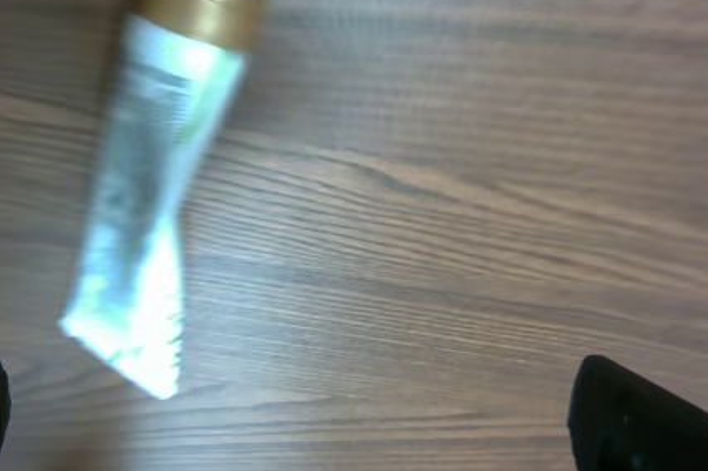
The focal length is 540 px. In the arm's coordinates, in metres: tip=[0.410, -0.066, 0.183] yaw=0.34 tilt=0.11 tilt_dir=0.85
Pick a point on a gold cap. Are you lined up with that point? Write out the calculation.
Gold cap: at (199, 2)
Going straight down, the gripper lands at: (243, 115)
Offset right in the picture ≈ -0.016 m
Offset up in the picture ≈ 0.056 m
Picture right, in the arm's axes = (cos(yaw), sin(yaw)) = (cos(0.34), sin(0.34)) = (0.943, 0.333)
Picture up, in the arm's axes = (-sin(yaw), cos(yaw)) = (-0.333, 0.943)
Move = offset right × picture right + offset up × picture up = -0.016 × (0.943, 0.333) + 0.056 × (-0.333, 0.943) = (-0.034, 0.047) m
Goal = tip + move = (0.410, -0.066) + (-0.034, 0.047) = (0.376, -0.019) m
Length of the move = √((-0.034)² + 0.047²) = 0.058 m
Lined up (within 0.02 m)? 0.058 ≥ 0.02, so no
